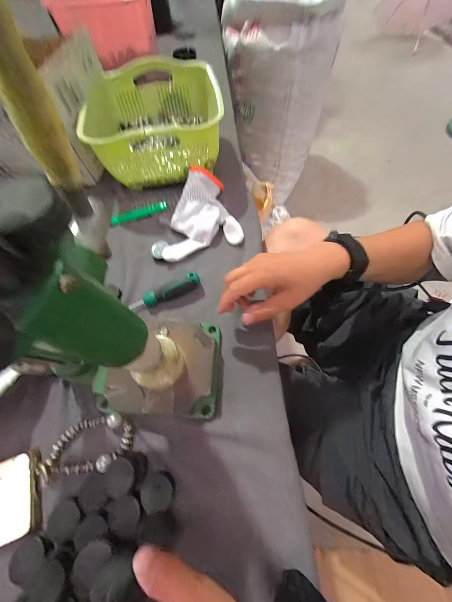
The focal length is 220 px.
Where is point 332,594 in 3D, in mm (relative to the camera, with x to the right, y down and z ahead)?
(210, 579, 434)

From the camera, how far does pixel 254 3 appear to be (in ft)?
2.49

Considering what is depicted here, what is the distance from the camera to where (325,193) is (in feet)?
5.54

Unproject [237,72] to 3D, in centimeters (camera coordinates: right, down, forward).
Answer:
(4.5, -93.4, 90.2)

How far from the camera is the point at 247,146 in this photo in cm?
112.5

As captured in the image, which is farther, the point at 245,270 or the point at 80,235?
the point at 245,270

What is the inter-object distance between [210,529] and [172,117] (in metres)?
0.69

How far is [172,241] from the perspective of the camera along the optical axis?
391 mm

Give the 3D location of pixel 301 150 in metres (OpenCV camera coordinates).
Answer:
(0.396, -0.790, 1.158)

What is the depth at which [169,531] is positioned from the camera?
21.5 centimetres

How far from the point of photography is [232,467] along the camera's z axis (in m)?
0.24

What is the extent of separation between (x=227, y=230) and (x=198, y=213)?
5.9 cm

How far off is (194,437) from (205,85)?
0.64 meters

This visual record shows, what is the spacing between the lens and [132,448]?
25.2 centimetres

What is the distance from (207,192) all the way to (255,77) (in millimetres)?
912

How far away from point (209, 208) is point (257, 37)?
0.91m

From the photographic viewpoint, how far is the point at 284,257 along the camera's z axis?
9.69 inches

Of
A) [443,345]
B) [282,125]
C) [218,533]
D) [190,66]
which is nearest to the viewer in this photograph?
[218,533]

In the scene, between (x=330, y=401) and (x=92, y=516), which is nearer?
(x=92, y=516)

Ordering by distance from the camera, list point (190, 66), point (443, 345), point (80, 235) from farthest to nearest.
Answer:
point (190, 66) → point (443, 345) → point (80, 235)

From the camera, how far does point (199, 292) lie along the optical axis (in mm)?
343

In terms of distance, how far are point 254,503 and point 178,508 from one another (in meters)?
0.08
